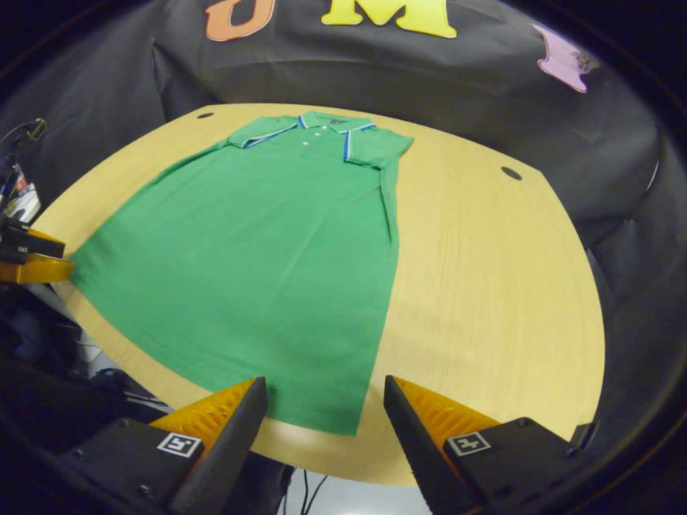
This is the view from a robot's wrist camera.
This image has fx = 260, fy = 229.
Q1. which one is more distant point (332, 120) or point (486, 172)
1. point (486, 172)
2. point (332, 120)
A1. 2. point (332, 120)

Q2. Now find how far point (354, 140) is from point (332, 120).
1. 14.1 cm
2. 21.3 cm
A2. 1. 14.1 cm

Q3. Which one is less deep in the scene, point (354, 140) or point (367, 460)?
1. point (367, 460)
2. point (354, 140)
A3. 1. point (367, 460)

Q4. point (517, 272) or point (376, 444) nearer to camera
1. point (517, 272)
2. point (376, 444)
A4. 2. point (376, 444)

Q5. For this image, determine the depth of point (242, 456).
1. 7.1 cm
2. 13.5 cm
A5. 1. 7.1 cm

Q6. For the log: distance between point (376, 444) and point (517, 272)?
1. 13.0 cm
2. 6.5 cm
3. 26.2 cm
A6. 3. 26.2 cm

